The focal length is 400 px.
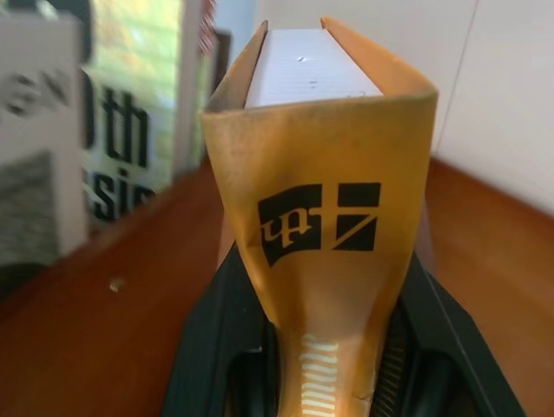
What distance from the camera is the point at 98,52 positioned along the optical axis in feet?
0.649

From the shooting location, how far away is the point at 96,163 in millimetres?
226

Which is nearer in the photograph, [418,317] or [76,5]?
[418,317]

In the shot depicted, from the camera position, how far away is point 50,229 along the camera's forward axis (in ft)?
0.469

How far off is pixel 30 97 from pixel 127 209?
0.122 meters

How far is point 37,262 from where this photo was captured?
0.140m

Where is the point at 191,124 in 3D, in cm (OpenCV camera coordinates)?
(-4.7, -4.7, 22.1)

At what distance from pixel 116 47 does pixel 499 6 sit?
0.851ft

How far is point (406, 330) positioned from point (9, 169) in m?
0.119

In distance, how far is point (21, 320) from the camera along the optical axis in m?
0.125

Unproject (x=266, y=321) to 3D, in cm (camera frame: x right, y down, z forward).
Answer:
(-0.2, 1.8, 6.4)

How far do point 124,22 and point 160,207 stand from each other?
91mm

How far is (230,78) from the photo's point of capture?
74 mm

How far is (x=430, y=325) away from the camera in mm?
62

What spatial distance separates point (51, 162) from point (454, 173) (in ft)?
0.943

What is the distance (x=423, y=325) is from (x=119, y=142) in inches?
7.76

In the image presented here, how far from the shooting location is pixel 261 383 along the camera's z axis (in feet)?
0.205

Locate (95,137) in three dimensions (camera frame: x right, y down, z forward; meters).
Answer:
(-0.101, -0.039, 0.219)

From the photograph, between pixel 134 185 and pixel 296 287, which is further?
pixel 134 185

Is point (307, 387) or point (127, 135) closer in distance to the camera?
point (307, 387)

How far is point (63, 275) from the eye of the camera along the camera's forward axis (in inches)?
5.52
